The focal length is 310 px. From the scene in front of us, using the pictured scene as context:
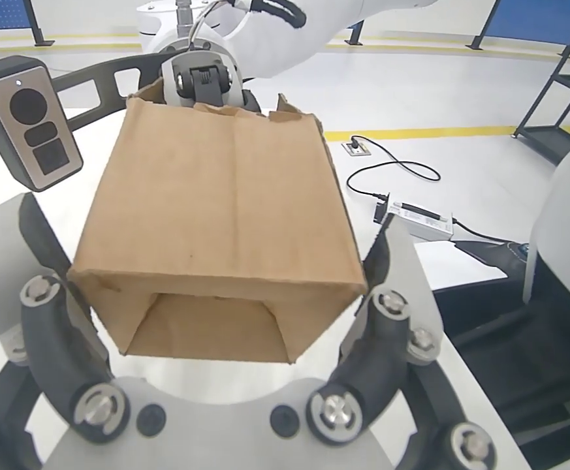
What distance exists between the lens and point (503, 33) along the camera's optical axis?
3432 millimetres

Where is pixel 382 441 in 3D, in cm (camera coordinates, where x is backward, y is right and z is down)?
(-26.0, 7.2, 15.4)

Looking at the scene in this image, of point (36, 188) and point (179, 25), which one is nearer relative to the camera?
point (36, 188)

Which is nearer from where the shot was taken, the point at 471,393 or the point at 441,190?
the point at 471,393

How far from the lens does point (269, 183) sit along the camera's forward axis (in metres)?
0.105

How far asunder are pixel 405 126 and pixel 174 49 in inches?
80.35

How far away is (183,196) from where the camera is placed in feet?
0.308

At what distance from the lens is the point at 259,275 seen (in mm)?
87

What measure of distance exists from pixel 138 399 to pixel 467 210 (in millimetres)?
1684

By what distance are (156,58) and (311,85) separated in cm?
231.5

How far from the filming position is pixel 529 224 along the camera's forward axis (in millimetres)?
1535

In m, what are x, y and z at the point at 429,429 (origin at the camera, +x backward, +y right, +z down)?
(-0.079, 0.032, 0.043)

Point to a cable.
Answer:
(469, 229)

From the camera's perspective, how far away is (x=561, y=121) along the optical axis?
7.097ft

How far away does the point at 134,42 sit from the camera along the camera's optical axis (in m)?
2.361

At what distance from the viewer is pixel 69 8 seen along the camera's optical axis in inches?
79.67

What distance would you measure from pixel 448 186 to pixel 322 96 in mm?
1015

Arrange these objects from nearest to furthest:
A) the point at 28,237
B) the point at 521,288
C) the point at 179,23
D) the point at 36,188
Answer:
the point at 28,237 < the point at 36,188 < the point at 179,23 < the point at 521,288
